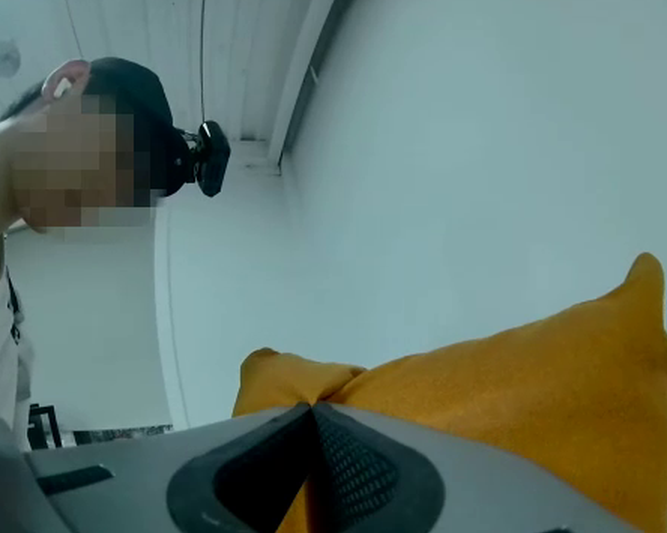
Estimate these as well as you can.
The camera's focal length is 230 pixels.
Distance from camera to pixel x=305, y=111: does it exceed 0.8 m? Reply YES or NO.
YES
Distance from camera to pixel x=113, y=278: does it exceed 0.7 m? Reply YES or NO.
YES
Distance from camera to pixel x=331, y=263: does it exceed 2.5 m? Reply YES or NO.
NO
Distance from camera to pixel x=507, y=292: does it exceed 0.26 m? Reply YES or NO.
YES
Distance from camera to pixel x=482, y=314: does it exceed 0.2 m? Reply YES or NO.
YES
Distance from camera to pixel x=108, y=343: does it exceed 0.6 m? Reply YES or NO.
YES
